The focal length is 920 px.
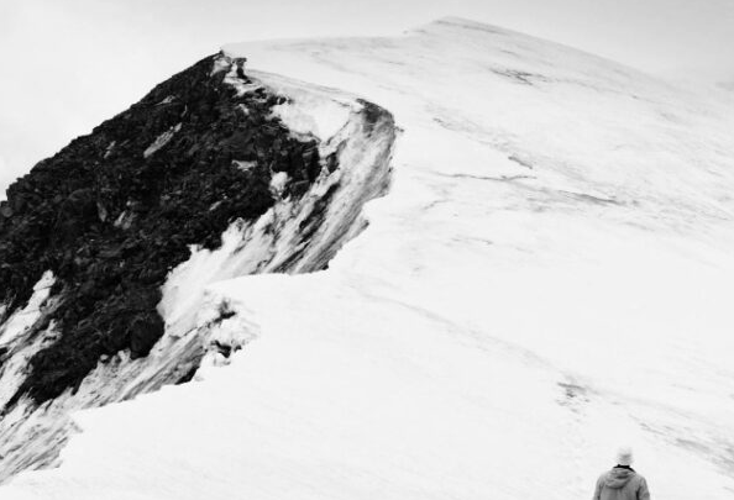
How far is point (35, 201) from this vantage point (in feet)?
128

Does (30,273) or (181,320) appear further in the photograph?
(30,273)

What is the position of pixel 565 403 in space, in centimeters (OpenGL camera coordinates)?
(279, -216, -1275)

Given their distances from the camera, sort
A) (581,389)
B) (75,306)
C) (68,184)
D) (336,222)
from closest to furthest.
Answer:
(581,389), (336,222), (75,306), (68,184)

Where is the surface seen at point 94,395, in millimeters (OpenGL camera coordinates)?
(-6784, -3655, -23525)

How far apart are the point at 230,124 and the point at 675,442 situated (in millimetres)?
24981

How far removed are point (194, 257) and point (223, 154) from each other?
17.9 ft

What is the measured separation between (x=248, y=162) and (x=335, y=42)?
51.8 feet

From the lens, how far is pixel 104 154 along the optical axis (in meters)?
39.4

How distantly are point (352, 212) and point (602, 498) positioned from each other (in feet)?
50.0

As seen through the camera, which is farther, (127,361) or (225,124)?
(225,124)

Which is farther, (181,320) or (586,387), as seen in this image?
(181,320)

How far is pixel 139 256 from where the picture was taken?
30827 millimetres

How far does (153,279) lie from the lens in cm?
2881

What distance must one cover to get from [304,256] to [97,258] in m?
11.9

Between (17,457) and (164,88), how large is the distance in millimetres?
24385

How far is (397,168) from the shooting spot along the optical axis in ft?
78.8

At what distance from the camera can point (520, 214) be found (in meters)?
22.4

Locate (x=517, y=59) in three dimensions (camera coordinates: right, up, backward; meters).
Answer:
(7.61, 9.62, -46.57)

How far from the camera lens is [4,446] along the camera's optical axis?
23.7m

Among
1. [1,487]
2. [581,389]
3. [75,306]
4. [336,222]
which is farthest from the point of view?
[75,306]

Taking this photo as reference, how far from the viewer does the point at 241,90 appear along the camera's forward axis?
36.1 metres

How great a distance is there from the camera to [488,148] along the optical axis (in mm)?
28183
